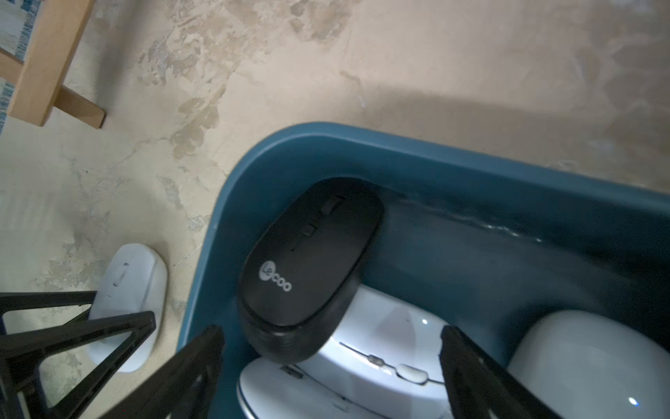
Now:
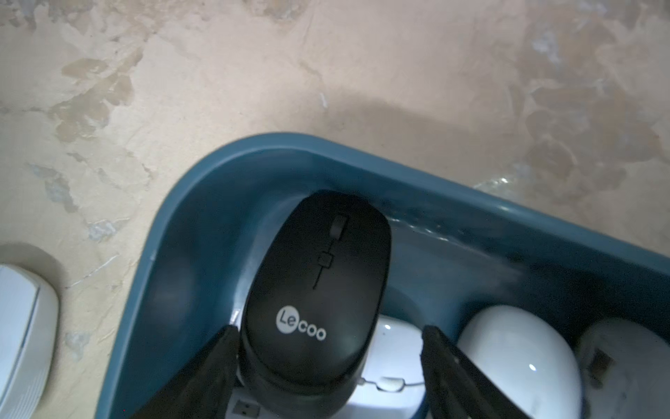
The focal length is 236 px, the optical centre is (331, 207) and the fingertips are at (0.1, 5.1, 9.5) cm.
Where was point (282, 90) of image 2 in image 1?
[325, 98]
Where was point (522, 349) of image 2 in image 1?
[603, 366]
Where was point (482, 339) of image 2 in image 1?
[542, 349]
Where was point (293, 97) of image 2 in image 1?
[335, 103]
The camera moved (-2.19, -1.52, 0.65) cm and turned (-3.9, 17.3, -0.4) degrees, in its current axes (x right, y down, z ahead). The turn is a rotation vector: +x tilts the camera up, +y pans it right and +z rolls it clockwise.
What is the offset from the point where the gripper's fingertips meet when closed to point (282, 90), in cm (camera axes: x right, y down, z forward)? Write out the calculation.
Same point in image 1: (325, 98)
Lens distortion: small
With the camera's turn undone = (325, 98) rotated by (3.9, -17.3, 0.4) degrees = (250, 71)
Shift in x = 250 - 282 = -32 px
Pixels from centre = 250 - 331 = -81 px
Depth = (focal length * move right - pixels from centre * move ahead) / shift = (236 * (-2.19) - (-81) * 0.65) / (-32) = (-516.84 - (-52.65)) / (-32) = -464.19 / (-32) = 14.5 cm
Right of the camera ≈ -3.0 cm
Down from the camera ≈ -6.7 cm
Offset = (right, down, depth) - fingertips = (-3.0, -6.7, 14.5) - (0.1, 5.1, 9.5) = (-3.1, -11.8, 5.0) cm
Between the fingers? no
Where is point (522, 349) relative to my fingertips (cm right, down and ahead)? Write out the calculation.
Same point in image 1: (603, 366)
Lens distortion: small
With the camera's turn undone = (603, 366) rotated by (3.9, -17.3, 0.4) degrees = (471, 313)
Shift in x = 471 - 522 = -51 px
Pixels from centre = 471 - 331 = 140 px
Depth = (focal length * move right - pixels from centre * move ahead) / shift = (236 * (-2.19) - 140 * 0.65) / (-51) = (-516.84 - 91) / (-51) = -607.84 / (-51) = 11.9 cm
Right of the camera ≈ 9.7 cm
Down from the camera ≈ 6.7 cm
Offset = (right, down, depth) - fingertips = (9.7, 6.7, 11.9) - (0.1, 5.1, 9.5) = (9.6, 1.6, 2.4) cm
Between the fingers? no
